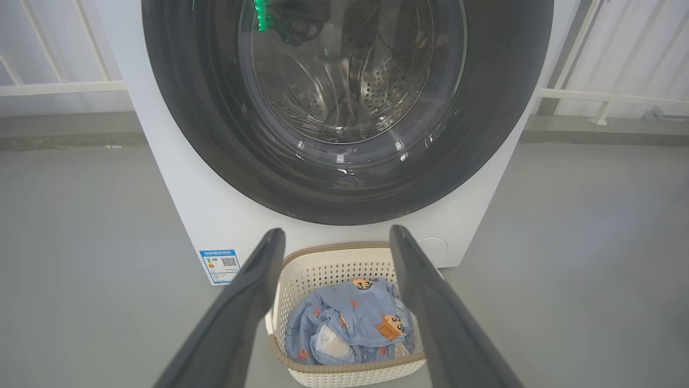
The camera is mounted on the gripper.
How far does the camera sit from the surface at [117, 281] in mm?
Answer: The photo places the surface at [117, 281] at a depth of 587 millimeters.
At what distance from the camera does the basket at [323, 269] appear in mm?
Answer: The photo places the basket at [323, 269] at a depth of 543 millimeters.
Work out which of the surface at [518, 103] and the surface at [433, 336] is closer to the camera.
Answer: Comparing the surface at [518, 103] and the surface at [433, 336], the smaller distance from the camera belongs to the surface at [433, 336].
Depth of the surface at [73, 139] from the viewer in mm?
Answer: The distance between the lens and the surface at [73, 139] is 951 millimeters.
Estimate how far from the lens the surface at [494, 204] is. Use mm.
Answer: The camera is separated from the surface at [494, 204] by 851 millimeters.
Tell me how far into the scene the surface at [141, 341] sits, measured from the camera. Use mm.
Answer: The surface at [141, 341] is at a depth of 491 millimeters.
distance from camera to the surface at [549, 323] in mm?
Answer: The depth at the surface at [549, 323] is 537 millimeters.
